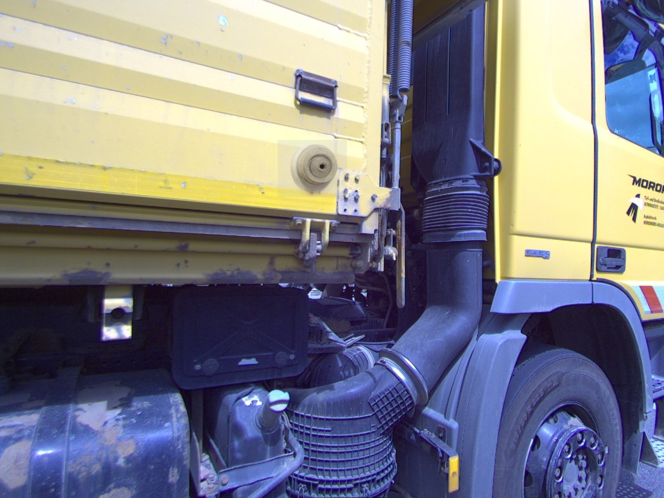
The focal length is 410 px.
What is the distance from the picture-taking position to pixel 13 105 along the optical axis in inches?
42.1

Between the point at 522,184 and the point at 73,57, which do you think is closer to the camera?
the point at 73,57

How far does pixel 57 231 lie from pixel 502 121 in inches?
59.7

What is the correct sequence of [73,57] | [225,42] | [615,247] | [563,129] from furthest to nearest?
[615,247] > [563,129] > [73,57] > [225,42]

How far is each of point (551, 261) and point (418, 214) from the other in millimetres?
604

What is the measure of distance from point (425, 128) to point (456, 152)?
1.03ft

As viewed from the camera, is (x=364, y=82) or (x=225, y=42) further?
(x=364, y=82)

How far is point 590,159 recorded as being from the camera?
171cm

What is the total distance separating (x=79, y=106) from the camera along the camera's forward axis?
1.17m

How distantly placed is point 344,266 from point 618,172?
1685 mm

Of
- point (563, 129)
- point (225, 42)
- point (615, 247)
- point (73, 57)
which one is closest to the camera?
point (225, 42)

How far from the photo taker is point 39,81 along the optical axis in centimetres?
111

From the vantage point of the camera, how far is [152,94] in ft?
4.20

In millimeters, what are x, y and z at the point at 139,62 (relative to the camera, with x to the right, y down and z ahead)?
(-575, -539, 1267)

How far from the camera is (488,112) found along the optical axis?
1689mm

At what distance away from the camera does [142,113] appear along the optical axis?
1261 mm

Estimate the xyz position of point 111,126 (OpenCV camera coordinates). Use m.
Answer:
(-0.63, -0.34, 1.21)

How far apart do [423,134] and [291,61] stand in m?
0.84

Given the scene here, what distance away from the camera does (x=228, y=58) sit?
106cm

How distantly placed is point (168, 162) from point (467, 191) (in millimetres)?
1058

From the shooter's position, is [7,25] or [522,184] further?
[522,184]

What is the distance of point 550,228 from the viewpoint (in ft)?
4.97

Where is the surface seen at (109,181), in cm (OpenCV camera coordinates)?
(-64, -19, 121)
